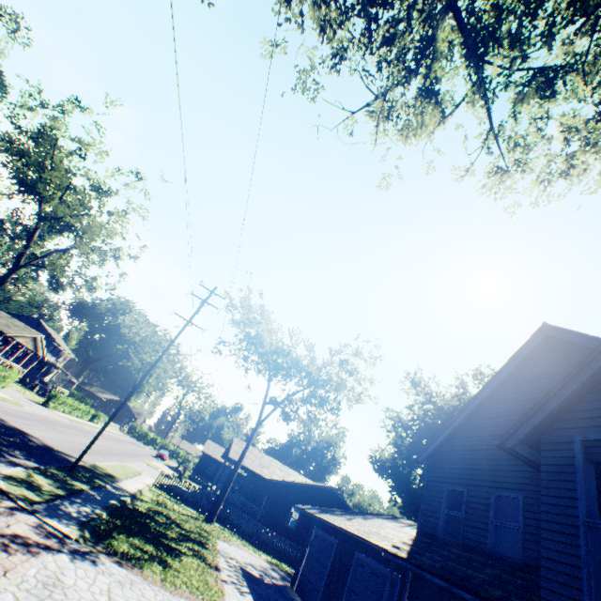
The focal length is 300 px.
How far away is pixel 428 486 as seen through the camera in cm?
1152

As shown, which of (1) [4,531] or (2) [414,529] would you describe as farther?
(2) [414,529]

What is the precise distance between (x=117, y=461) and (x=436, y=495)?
84.5 ft

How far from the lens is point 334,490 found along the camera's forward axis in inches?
1185

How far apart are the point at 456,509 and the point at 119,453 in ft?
109

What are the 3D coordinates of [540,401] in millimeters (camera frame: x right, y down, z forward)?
(5820, 2449, 7289)

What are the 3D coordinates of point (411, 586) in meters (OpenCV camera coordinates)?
(3.64, 9.36, 9.84)

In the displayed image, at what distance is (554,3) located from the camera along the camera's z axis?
6.57 meters

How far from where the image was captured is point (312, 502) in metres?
29.5

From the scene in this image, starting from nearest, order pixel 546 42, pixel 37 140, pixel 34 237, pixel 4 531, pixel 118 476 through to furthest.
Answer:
pixel 546 42
pixel 4 531
pixel 118 476
pixel 37 140
pixel 34 237

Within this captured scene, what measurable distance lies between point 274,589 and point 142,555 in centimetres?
828

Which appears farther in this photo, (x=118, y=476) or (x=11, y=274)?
(x=11, y=274)

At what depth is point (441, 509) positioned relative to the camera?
10344 mm

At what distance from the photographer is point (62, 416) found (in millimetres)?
34562

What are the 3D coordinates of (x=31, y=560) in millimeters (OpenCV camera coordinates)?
(-5638, 5441, 6297)

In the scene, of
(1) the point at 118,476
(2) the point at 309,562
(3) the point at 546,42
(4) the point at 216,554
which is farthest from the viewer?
(1) the point at 118,476

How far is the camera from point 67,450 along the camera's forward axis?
18734 mm

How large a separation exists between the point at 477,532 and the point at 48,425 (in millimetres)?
29149

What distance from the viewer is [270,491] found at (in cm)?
3020

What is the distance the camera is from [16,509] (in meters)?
7.88

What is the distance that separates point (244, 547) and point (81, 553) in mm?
15837

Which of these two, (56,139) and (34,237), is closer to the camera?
(56,139)

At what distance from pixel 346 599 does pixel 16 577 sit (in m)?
12.2
